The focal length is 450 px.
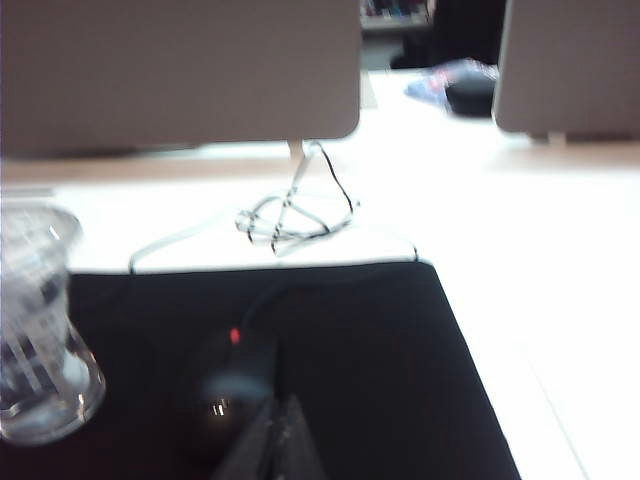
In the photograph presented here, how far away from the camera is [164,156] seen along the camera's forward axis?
0.74 metres

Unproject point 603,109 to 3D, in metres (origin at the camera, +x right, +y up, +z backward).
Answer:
(0.409, 0.190, -0.673)

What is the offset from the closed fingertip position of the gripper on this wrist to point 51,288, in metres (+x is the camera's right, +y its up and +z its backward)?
(-0.128, 0.012, -0.132)

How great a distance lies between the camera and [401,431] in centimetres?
26.3

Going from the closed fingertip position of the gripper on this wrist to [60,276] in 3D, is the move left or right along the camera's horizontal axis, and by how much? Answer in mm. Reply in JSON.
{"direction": "left", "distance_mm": 127}

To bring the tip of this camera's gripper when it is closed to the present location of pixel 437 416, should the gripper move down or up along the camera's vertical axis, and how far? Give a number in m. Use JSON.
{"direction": "down", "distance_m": 0.068}

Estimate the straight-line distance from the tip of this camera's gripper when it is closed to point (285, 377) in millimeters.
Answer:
214

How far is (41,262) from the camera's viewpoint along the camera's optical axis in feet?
0.71

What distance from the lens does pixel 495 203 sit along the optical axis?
53.6 centimetres

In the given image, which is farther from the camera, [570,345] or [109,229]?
[109,229]

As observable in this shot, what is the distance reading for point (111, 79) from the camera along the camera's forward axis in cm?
66.2

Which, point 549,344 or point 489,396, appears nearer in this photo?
point 489,396

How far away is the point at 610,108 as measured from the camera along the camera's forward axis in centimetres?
67.1

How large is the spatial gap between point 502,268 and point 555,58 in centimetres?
39.0

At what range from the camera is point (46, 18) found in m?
0.62

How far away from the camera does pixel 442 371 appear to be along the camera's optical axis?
302 mm

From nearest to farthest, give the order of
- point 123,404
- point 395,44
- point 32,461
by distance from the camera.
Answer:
point 32,461, point 123,404, point 395,44

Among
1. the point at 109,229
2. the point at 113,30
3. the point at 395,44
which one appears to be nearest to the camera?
the point at 109,229

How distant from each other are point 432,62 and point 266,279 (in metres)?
3.15

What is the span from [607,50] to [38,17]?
2.564ft

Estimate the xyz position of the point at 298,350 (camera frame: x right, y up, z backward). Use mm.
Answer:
(-19, -80, -324)

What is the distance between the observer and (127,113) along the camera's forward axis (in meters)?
0.69

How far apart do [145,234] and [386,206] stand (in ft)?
0.91

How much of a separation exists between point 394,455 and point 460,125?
698mm

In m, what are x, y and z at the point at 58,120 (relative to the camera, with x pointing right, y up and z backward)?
(-0.408, 0.180, -0.697)

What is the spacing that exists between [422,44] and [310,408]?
11.671 feet

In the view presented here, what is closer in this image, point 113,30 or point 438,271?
point 438,271
